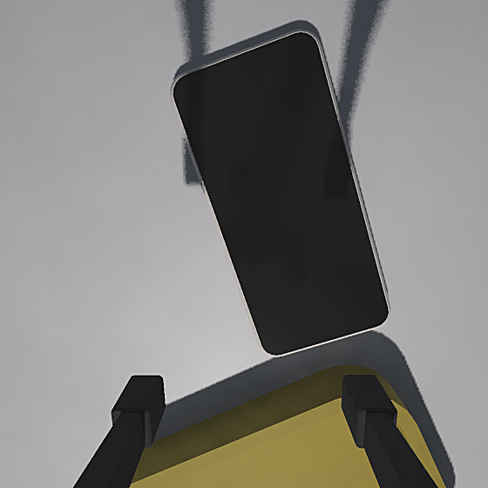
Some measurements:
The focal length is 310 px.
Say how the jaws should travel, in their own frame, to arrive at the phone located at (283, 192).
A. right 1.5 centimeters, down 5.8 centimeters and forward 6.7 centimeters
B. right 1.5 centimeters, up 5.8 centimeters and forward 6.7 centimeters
B. right 1.5 centimeters, up 5.8 centimeters and forward 6.7 centimeters
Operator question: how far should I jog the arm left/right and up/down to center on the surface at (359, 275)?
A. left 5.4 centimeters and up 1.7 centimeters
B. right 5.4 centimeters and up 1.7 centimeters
B. right 5.4 centimeters and up 1.7 centimeters
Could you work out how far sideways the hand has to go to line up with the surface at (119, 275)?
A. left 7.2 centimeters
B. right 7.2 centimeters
A. left 7.2 centimeters
